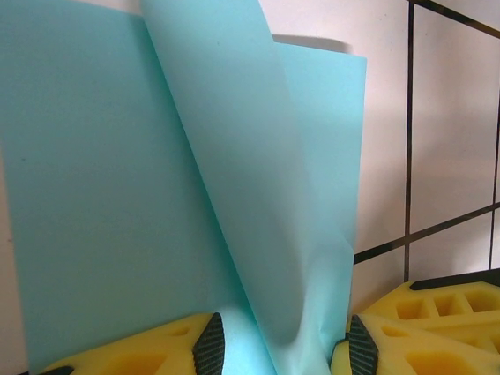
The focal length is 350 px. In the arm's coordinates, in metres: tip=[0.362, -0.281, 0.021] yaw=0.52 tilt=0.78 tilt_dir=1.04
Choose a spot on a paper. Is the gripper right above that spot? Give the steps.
Paper: at (122, 253)
Spot straight below the gripper: (264, 317)
Gap right in the picture ≈ -0.037 m
Gap up in the picture ≈ 0.024 m
Picture right, in the arm's axes = (cos(yaw), sin(yaw)) = (cos(0.52), sin(0.52)) = (0.868, 0.497)
Picture up, in the arm's axes = (-sin(yaw), cos(yaw)) = (-0.497, 0.868)
Move = gap right * picture right + gap up * picture up = -0.037 * (0.868, 0.497) + 0.024 * (-0.497, 0.868) = (-0.044, 0.002) m
Goal = tip + move = (0.362, -0.281) + (-0.044, 0.002) = (0.318, -0.279) m
Length of the move = sqrt((-0.044)^2 + 0.002^2) = 0.044 m
Lined up (within 0.02 m)? 0.044 >= 0.02, so no
